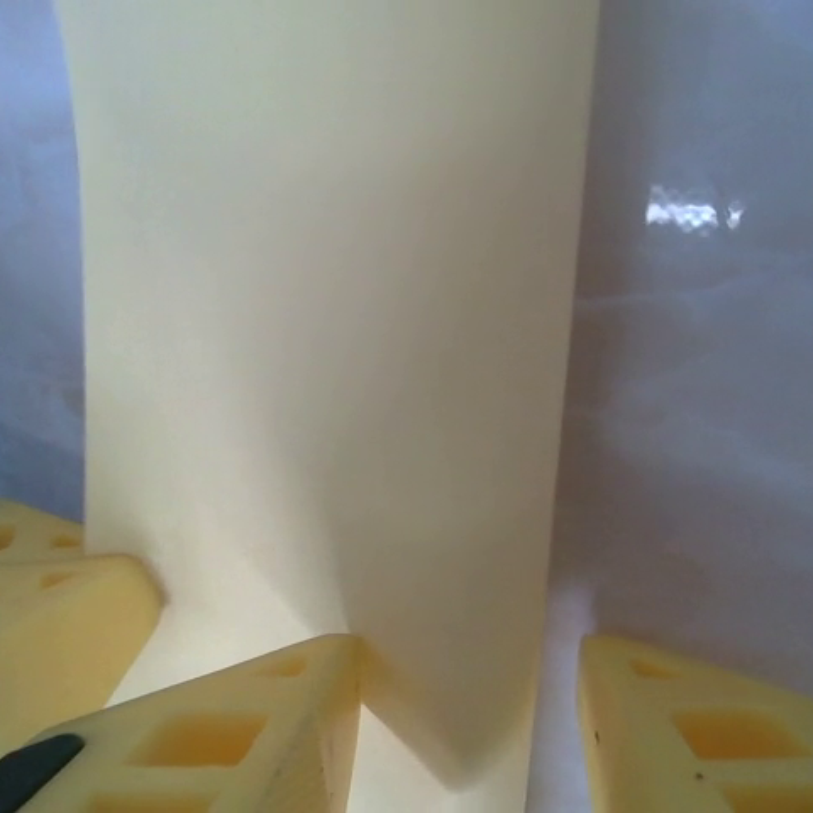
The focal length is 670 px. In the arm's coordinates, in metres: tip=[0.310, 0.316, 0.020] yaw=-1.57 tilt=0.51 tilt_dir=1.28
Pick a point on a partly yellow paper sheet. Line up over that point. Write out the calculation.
Partly yellow paper sheet: pixel (332, 190)
Spot straight below the gripper: (482, 650)
Offset right in the picture ≈ -0.022 m
Offset up in the picture ≈ 0.063 m
Picture right, in the arm's axes = (cos(yaw), sin(yaw)) = (cos(-1.57), sin(-1.57)) = (0.001, -1.000)
Picture up, in the arm's axes = (-sin(yaw), cos(yaw)) = (1.000, 0.001)
Move = offset right × picture right + offset up × picture up = -0.022 × (0.001, -1.000) + 0.063 × (1.000, 0.001) = (0.063, 0.022) m
Target = tip + move = (0.310, 0.316) + (0.063, 0.022) = (0.373, 0.338) m
Distance to move = √(0.063² + 0.022²) = 0.067 m
Already lined up (within 0.02 m)? 0.067 ≥ 0.02, so no
